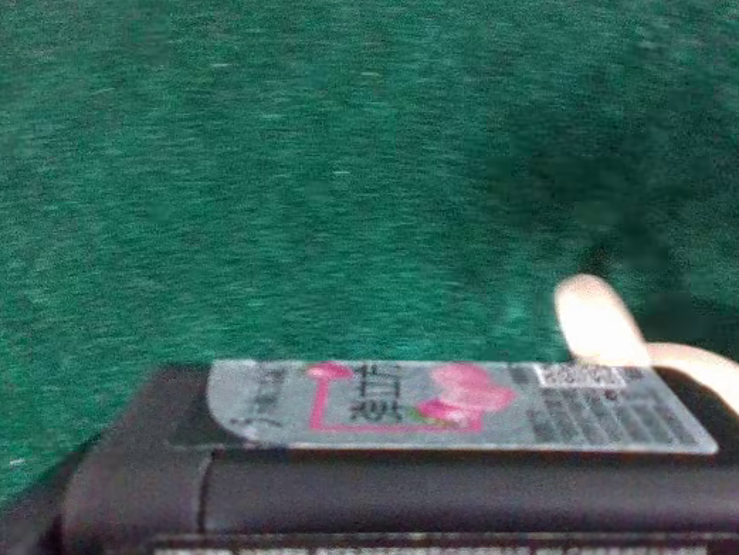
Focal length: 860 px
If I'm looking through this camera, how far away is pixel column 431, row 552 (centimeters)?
8 centimeters

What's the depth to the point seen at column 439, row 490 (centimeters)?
9 centimeters

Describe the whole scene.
A blurry close-up shows a green surface filling most of the view. Along the bottom is a black object with a silvery label that has pink shapes, dark characters and a small code printed on it. A pale, curved object with a rounded tip sticks up at the right.

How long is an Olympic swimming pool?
An Olympic swimming pool is 50 metres long.

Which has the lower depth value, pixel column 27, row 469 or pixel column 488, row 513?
pixel column 488, row 513

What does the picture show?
It shows a black object with a silver and pink label in front of a green surface, with a pale curved item at the right.

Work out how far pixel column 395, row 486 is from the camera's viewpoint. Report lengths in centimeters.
9 centimeters

